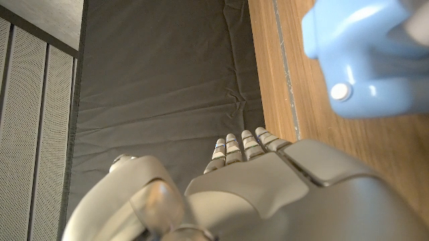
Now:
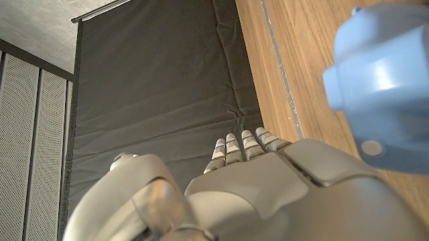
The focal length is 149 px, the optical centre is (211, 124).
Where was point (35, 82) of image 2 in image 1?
[43, 58]
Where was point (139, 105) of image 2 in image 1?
[141, 84]
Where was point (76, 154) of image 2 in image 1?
[79, 127]
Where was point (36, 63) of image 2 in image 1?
[44, 38]
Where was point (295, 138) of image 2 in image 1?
[289, 119]
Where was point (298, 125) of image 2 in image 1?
[293, 105]
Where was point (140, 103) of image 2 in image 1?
[142, 82]
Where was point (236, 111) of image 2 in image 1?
[236, 96]
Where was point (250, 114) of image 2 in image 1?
[250, 99]
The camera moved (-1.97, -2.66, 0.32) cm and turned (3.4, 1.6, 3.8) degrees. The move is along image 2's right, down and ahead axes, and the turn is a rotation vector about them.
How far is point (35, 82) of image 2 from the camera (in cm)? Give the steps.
In image 1: (43, 58)
Lens distortion: small, but non-square pixels can throw off triangulation
Depth by eye ~ 117.0 cm
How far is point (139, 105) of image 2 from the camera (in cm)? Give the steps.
In image 1: (141, 84)
Lens distortion: small
Without the rotation = (141, 84) rotated by (-3.4, -1.6, -3.8) degrees = (135, 98)
Shift in y = 98 - 105 = -7 px, too small to triangulate
Depth by eye ~ 66.1 cm
